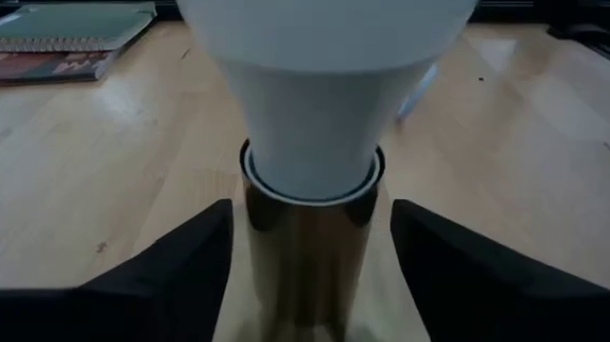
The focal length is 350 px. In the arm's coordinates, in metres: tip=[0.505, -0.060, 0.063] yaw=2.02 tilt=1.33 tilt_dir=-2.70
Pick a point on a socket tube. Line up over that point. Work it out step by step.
Socket tube: pixel (309, 240)
Going straight down, the gripper lands at: (303, 316)
Error right in the image: about -0.002 m
Error up in the image: about -0.013 m, after correcting for the viewing angle (in raw pixels, the point is above the landing spot)
Image right, in the arm's axes = (cos(yaw), sin(yaw)) = (cos(2.02), sin(2.02)) = (-0.434, 0.901)
Image up, in the arm's axes = (-sin(yaw), cos(yaw)) = (-0.901, -0.434)
Move = error right * image right + error up * image up = -0.002 * (-0.434, 0.901) + (-0.013) * (-0.901, -0.434) = (0.013, 0.004) m
Goal = tip + move = (0.505, -0.060) + (0.013, 0.004) = (0.518, -0.056) m
Distance to move = sqrt(0.013^2 + 0.004^2) = 0.014 m
Lined up to begin with (within 0.02 m)? 0.014 < 0.02, so yes
